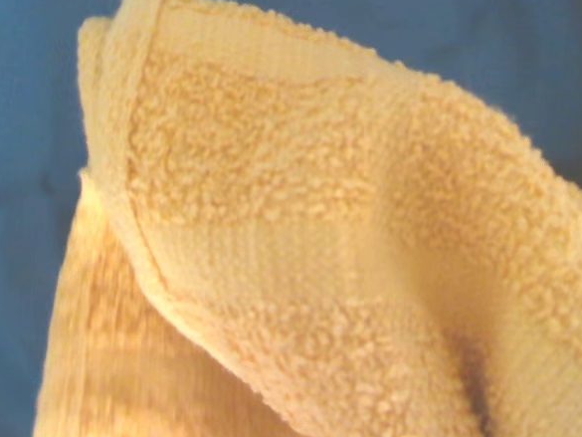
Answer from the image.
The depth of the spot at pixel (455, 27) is 0.18 meters.
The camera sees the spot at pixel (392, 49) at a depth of 0.18 meters.
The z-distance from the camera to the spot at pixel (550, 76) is 0.18 meters.
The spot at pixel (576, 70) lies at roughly 0.18 meters from the camera.
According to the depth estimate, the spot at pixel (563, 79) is 0.18 meters from the camera.
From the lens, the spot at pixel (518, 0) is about 0.18 meters away.
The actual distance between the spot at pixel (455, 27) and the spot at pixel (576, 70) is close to 0.04 meters.
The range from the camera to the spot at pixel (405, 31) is 0.18 meters.
